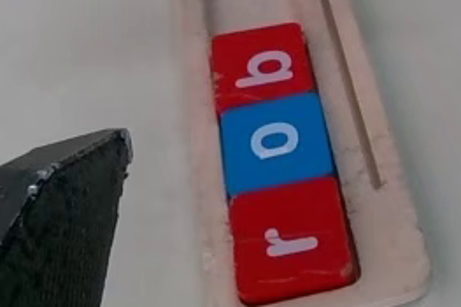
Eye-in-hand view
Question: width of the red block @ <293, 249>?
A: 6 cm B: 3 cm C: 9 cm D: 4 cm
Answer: B: 3 cm

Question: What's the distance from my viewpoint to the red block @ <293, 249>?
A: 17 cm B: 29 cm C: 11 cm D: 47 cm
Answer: A: 17 cm

